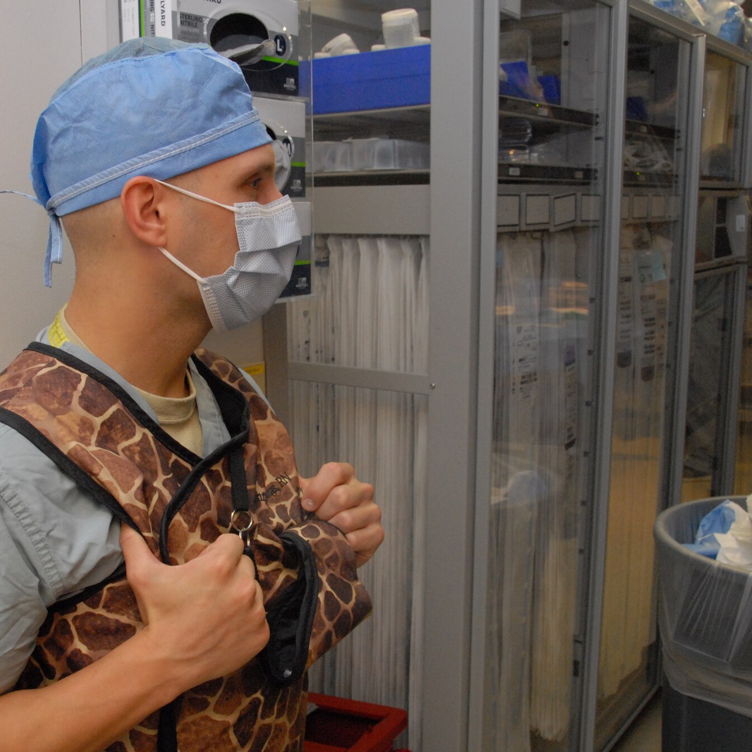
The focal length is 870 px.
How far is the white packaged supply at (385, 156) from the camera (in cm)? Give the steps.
Edges: (351, 154), (429, 152)
Actual size ≈ 18.7 cm
Apparent size = sqrt((429 - 351)^2 + (154 - 152)^2) = 78 px
Depth = focal length * actual size / apparent size = 870 * 18.7 / 78 = 208.6 cm
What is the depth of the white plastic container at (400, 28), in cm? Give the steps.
Edges: (398, 9), (403, 47)
Actual size ≈ 8.8 cm
Apparent size = sqrt((403 - 398)^2 + (47 - 9)^2) = 38 px
Depth = focal length * actual size / apparent size = 870 * 8.8 / 38 = 201.5 cm
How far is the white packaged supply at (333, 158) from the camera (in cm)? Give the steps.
Edges: (312, 156), (352, 156)
Actual size ≈ 10.2 cm
Apparent size = 352 - 312 = 40 px
Depth = focal length * actual size / apparent size = 870 * 10.2 / 40 = 221.8 cm
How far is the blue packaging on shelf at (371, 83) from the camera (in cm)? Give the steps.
Edges: (311, 86), (430, 73)
Actual size ≈ 28.3 cm
Apparent size = sqrt((430 - 311)^2 + (86 - 73)^2) = 120 px
Depth = focal length * actual size / apparent size = 870 * 28.3 / 120 = 205.2 cm
